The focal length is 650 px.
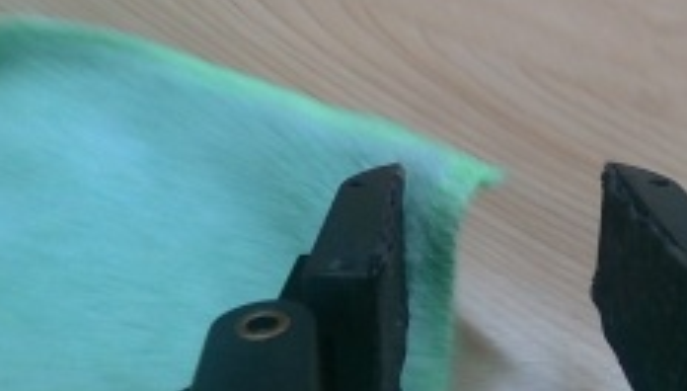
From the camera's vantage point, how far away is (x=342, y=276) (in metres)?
0.074

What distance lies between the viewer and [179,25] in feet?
0.721

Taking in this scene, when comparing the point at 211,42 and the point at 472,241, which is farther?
the point at 211,42

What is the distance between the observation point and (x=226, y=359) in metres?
0.067

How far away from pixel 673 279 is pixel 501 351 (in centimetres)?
6.8

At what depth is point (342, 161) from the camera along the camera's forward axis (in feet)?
0.552

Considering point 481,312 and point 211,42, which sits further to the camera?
point 211,42

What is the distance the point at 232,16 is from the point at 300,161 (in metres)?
0.072

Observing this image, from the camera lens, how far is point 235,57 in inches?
8.10

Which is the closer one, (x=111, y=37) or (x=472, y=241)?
(x=472, y=241)

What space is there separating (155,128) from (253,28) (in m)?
0.046

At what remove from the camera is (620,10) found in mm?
184

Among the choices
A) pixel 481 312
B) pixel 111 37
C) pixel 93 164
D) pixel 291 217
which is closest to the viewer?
pixel 481 312

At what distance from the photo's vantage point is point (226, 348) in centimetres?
6.9

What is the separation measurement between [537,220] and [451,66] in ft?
0.189

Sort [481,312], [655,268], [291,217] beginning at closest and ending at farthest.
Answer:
1. [655,268]
2. [481,312]
3. [291,217]

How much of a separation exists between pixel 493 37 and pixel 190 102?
0.090 metres

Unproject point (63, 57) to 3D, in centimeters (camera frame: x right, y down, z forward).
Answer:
(-8.6, -4.3, 21.7)

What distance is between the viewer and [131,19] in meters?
0.226

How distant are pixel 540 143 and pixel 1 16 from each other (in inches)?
7.53

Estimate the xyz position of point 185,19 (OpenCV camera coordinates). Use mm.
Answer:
(-51, -58, 221)

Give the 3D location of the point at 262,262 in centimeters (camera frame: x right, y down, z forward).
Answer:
(-1.9, 1.6, 16.1)

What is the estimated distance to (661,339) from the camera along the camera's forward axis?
0.076m
